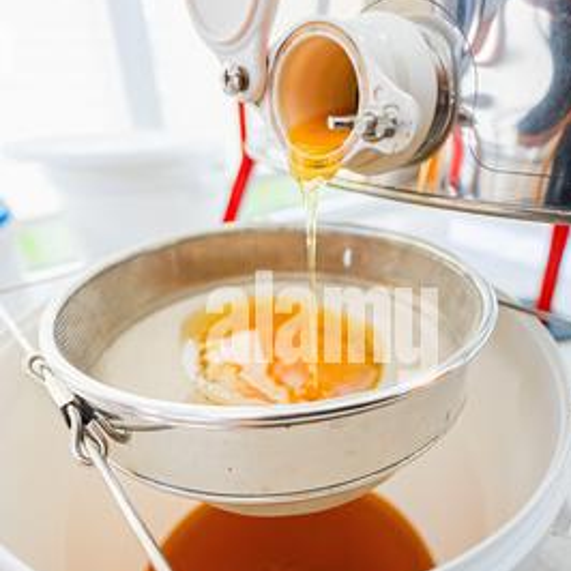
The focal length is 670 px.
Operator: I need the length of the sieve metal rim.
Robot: around 9.1 inches
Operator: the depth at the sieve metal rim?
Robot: The camera is 13.4 inches from the sieve metal rim.
